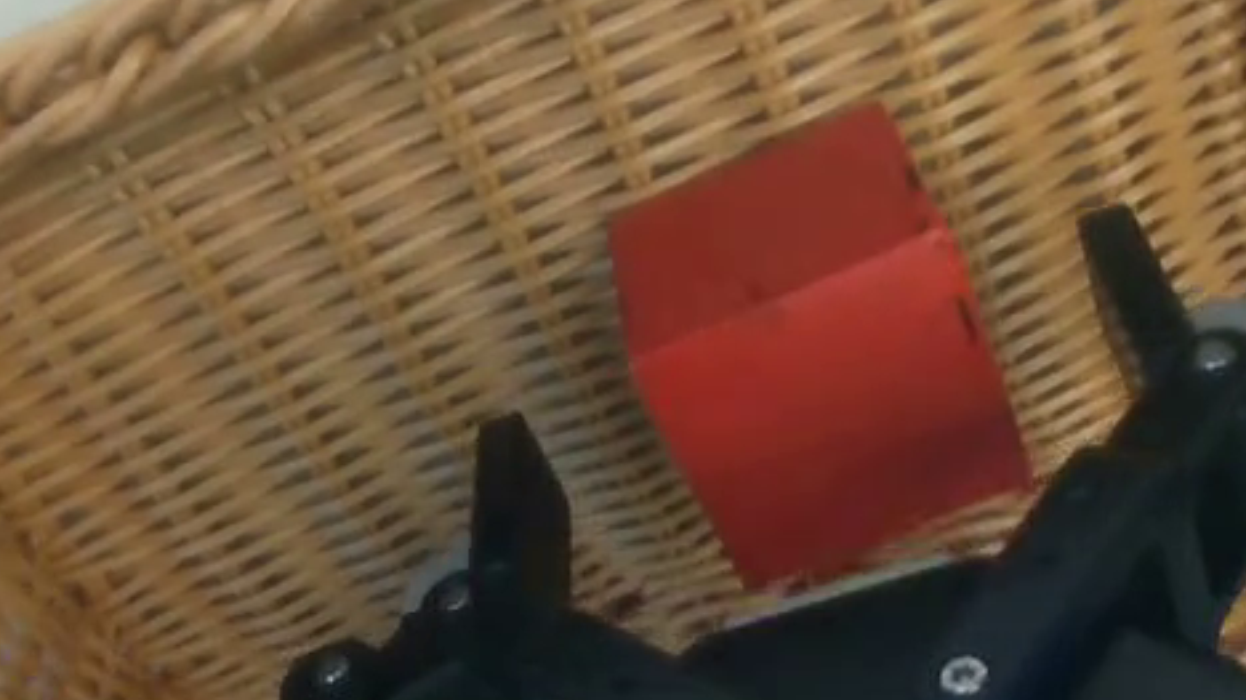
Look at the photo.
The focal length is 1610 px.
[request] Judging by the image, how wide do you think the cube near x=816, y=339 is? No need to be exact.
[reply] 5 centimetres
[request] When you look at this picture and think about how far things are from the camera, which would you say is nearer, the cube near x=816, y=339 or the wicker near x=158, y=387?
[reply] the cube
